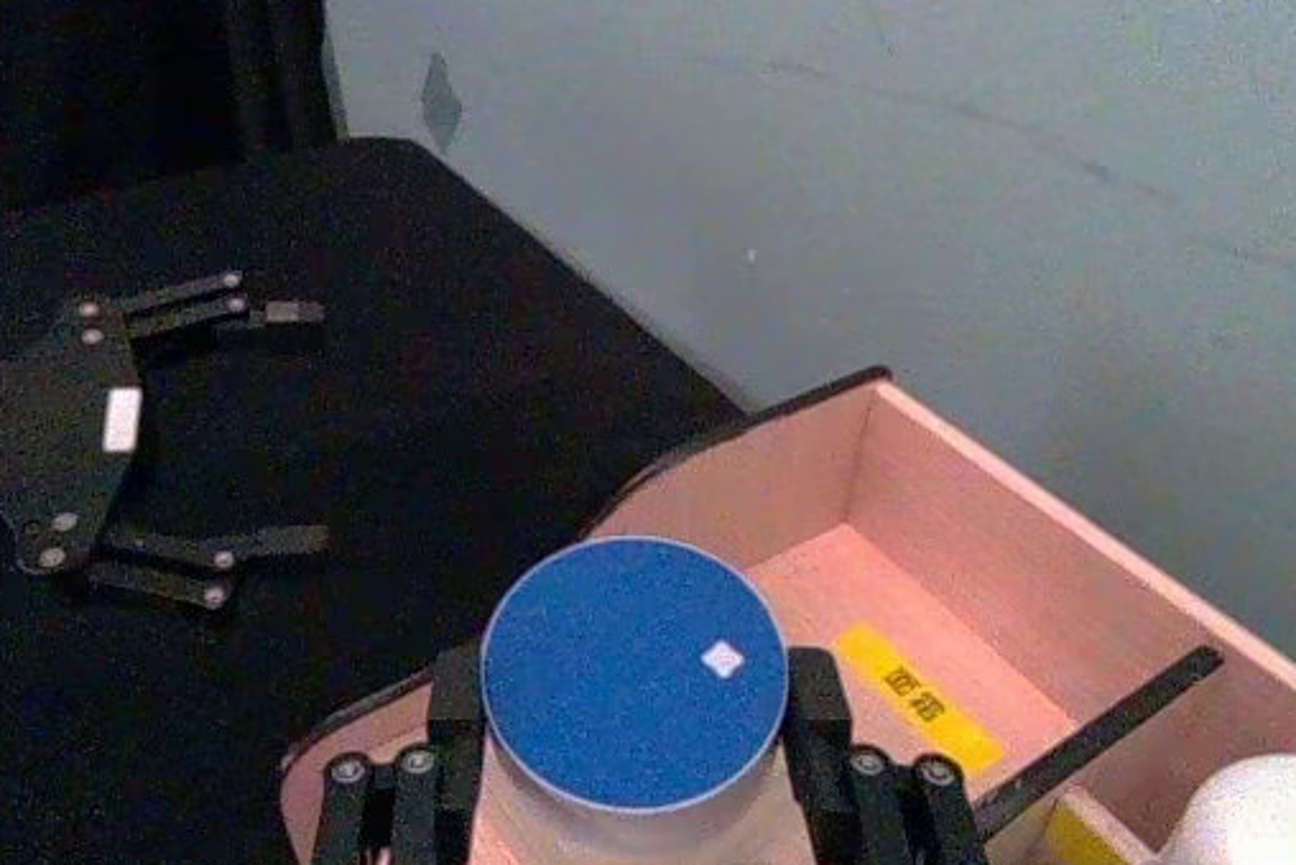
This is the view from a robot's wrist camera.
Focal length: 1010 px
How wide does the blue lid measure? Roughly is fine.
0.05 meters

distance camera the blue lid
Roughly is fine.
0.15 meters

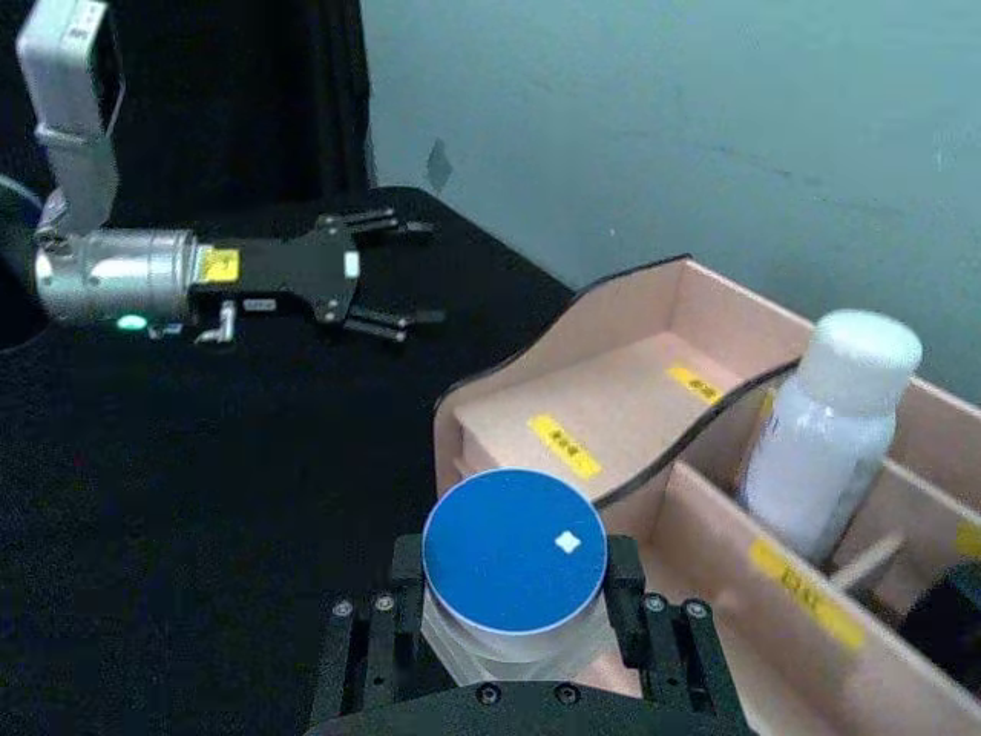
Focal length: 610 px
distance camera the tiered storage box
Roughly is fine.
0.36 meters

